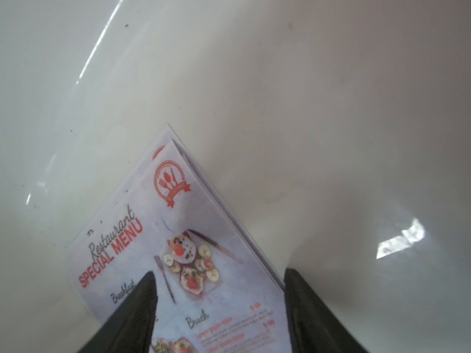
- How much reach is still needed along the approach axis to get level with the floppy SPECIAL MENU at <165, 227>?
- 2.9 centimeters from the fingertips.
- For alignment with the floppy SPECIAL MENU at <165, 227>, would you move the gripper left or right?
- My answer: left.
